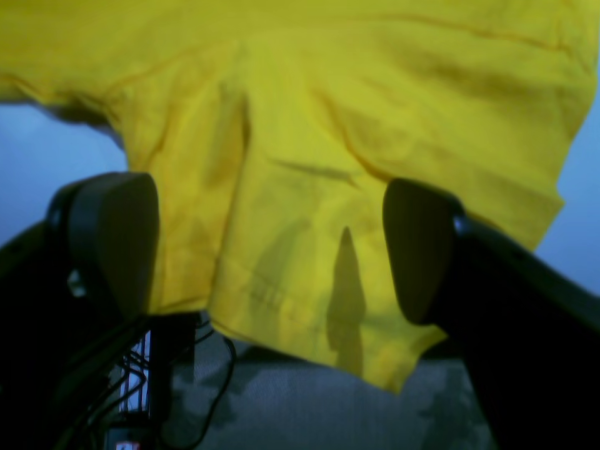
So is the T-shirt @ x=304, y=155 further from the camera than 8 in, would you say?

No.

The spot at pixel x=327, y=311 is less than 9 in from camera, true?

Yes.

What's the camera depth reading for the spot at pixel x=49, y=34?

Approximately 5 in.

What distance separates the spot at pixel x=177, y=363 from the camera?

Approximately 31 in.

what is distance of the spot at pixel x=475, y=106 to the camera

Approximately 6 in.

